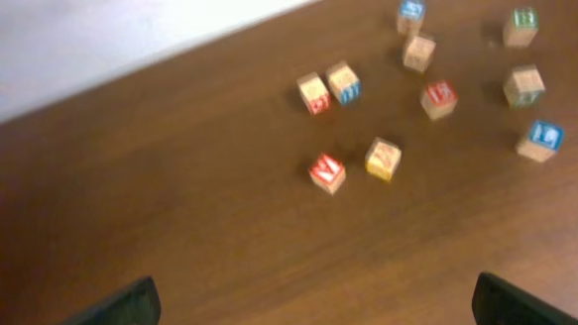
The along-axis distance from the fingertips to the blue-sided block at pixel <547, 133> works out to twenty-eight centimetres.
I need to move sideways to line up with the blue-sided block at pixel <547, 133>, and the move is twenty-six centimetres to the right.
